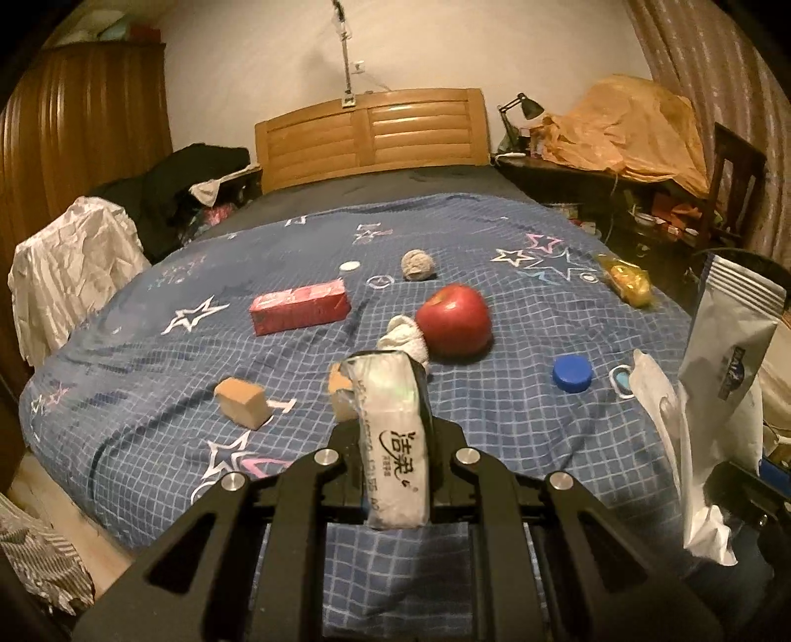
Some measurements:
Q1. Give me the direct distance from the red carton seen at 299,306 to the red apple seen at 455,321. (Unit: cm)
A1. Around 20.4 cm

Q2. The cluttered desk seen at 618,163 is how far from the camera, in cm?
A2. Around 98.1 cm

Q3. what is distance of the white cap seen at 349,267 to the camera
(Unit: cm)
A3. Around 54.0 cm

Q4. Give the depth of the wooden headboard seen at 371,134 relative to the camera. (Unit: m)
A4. Around 1.598 m

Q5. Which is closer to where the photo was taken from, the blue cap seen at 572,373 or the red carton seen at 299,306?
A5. The blue cap

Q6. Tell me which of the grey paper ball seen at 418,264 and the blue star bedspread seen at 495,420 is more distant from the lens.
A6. The grey paper ball

